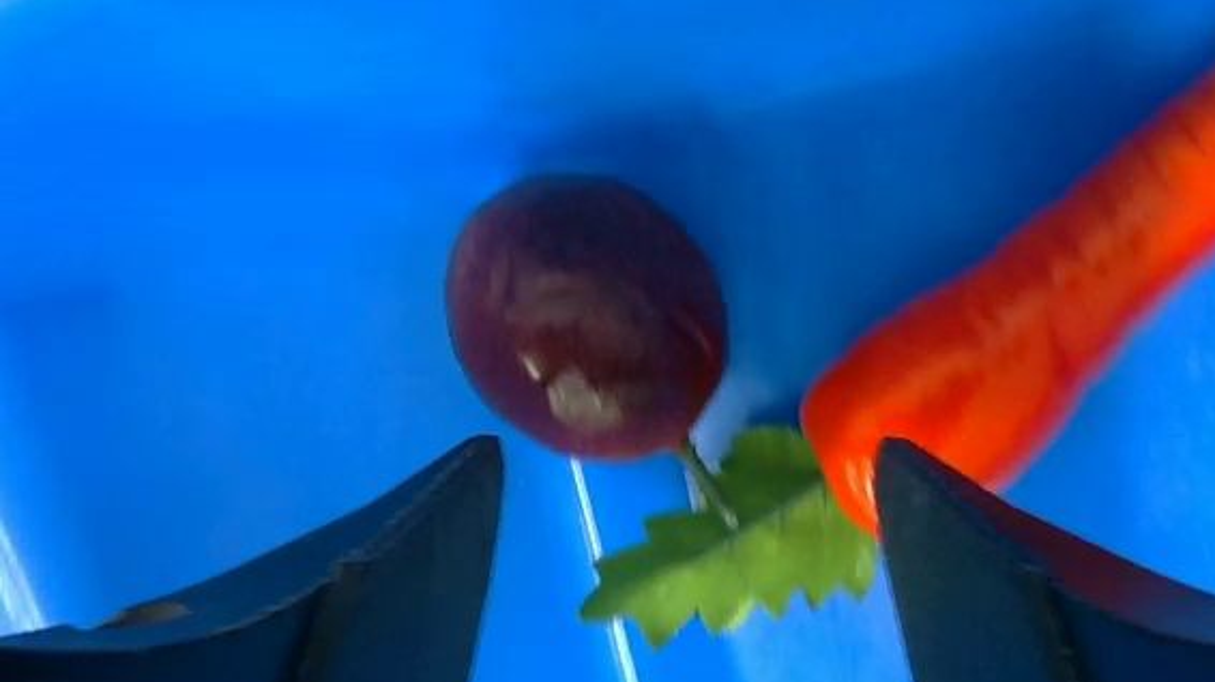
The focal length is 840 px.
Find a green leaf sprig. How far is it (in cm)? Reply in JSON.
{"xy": [741, 552], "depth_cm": 18.5}
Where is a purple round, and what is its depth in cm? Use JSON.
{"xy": [584, 316], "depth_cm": 16.3}
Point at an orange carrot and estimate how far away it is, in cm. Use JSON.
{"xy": [1095, 284], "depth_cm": 15.7}
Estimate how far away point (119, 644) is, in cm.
5.8
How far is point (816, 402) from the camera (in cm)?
17.5
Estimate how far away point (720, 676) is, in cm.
23.5
